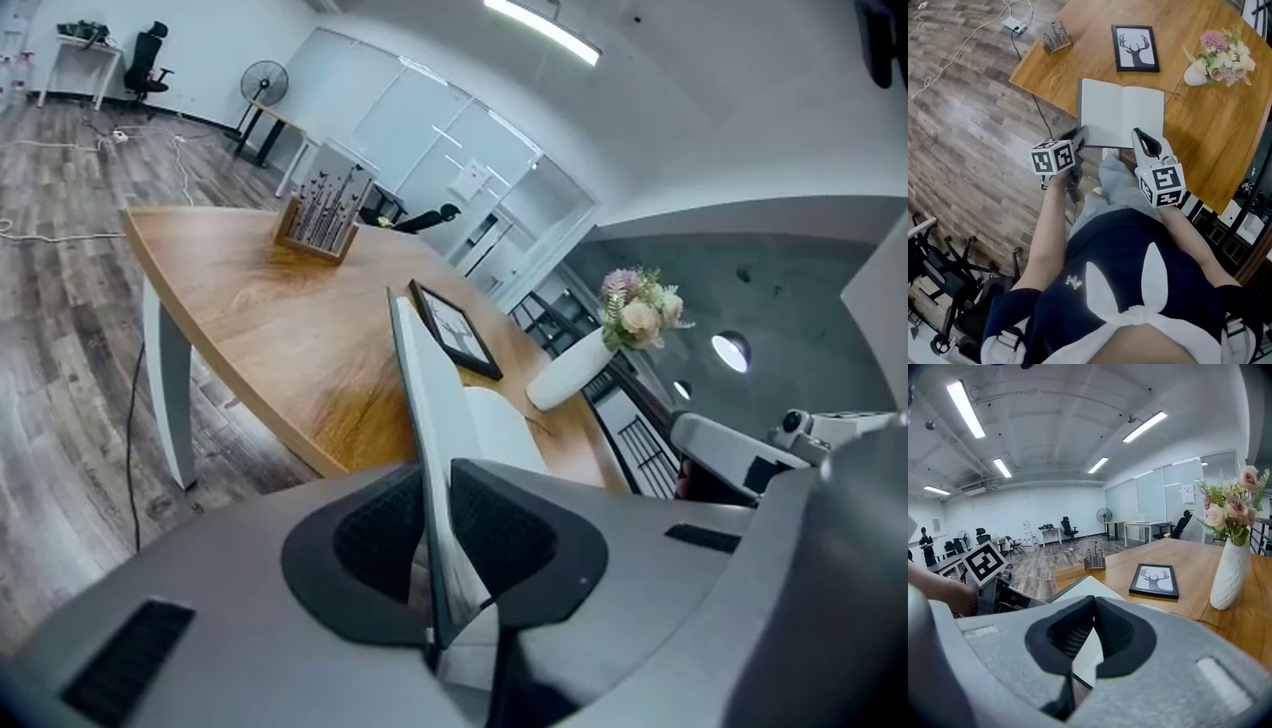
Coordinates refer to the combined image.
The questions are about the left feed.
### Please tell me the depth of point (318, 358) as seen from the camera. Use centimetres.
18.7 centimeters

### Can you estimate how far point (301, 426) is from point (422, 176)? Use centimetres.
348.7 centimeters

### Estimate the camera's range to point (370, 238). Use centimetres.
49.8 centimeters

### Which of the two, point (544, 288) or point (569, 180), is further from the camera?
point (544, 288)

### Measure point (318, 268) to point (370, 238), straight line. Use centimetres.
27.7 centimeters

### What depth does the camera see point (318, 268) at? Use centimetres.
27.4 centimeters

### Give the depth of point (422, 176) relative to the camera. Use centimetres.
262.5 centimeters

